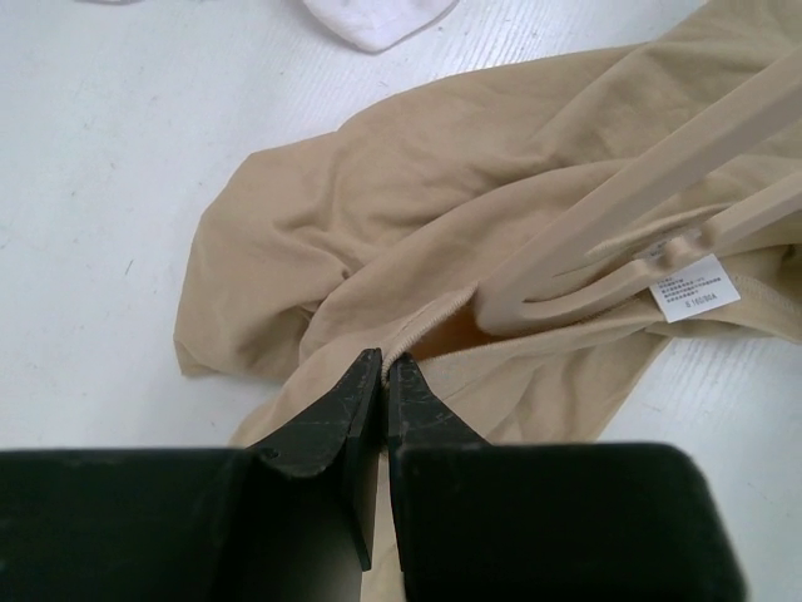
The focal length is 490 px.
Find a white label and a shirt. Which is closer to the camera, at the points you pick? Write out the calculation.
White label: pixel (691, 286), depth ≈ 19.8 cm
Shirt: pixel (377, 213), depth ≈ 23.8 cm
Depths: 19.8 < 23.8
Closer: white label
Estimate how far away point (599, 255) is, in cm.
19.1
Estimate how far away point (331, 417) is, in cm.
9.2
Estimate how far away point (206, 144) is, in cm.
30.7
